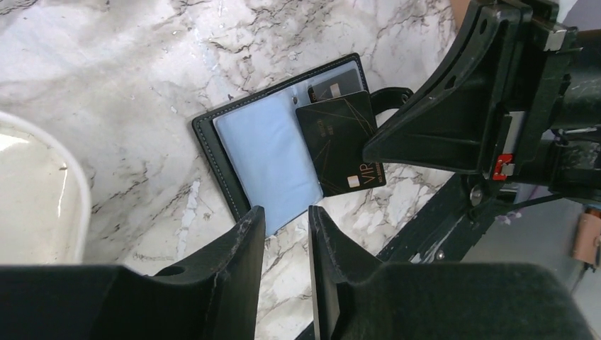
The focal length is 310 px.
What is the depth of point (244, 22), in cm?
21.2
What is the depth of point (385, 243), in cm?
32.9
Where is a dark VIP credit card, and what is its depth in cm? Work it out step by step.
Pixel: (342, 140)
Opposite edges: (331, 99), (354, 191)
Apparent size = √((354 - 331)² + (191 - 99)²) = 95 px
Physical size ≈ 7.9 cm
Depth = focal length · physical size / apparent size = 310 · 7.9 / 95 = 25.8 cm
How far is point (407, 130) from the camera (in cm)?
21.4
